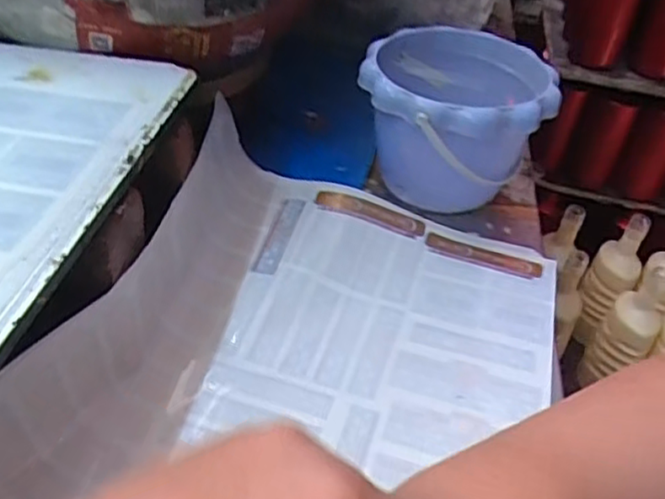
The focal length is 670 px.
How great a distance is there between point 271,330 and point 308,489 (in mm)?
315

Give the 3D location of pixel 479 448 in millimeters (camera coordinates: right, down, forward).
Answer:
(53, 71, 240)

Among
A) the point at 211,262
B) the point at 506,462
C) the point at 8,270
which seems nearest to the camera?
the point at 506,462

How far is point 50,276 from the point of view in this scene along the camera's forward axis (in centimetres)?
30.3

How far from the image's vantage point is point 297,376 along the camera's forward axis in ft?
1.39

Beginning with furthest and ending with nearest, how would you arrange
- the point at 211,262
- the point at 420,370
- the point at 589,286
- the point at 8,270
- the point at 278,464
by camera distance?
the point at 589,286 → the point at 211,262 → the point at 420,370 → the point at 8,270 → the point at 278,464

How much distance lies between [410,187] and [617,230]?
84.1 cm

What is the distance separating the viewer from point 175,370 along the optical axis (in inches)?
16.43

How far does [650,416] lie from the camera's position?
0.28 m

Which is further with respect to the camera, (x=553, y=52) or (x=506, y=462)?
(x=553, y=52)

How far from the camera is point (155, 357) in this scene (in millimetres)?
410

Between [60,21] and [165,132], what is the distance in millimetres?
115

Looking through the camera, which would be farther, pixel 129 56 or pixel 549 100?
pixel 549 100

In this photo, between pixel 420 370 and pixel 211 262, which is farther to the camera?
pixel 211 262

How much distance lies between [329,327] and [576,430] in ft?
0.71

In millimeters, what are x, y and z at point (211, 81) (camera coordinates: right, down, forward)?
(-91, -126, 503)

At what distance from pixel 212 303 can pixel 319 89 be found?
18.65 inches

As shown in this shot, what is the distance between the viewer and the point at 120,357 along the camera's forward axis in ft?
1.27

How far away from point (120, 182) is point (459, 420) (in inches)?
9.47

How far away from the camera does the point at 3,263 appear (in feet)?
1.00

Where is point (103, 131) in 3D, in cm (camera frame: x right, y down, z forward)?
(-13.2, -6.8, 38.6)

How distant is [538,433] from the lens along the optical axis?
26.1 cm

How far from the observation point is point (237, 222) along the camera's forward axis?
0.52 m
